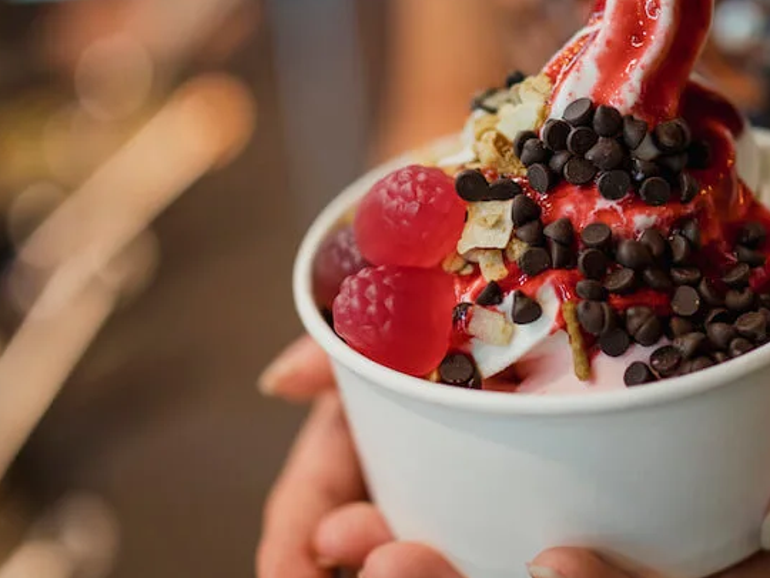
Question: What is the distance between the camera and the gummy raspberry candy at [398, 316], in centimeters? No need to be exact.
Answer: Estimated at 35 cm.

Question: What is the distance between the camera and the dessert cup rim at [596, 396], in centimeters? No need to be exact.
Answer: Estimated at 33 cm.

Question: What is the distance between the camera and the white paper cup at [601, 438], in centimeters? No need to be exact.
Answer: Estimated at 34 cm.

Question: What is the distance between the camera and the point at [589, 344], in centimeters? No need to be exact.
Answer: Estimated at 35 cm.

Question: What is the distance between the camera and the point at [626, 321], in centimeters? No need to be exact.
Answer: Estimated at 35 cm.

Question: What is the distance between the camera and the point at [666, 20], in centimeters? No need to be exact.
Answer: Estimated at 37 cm.

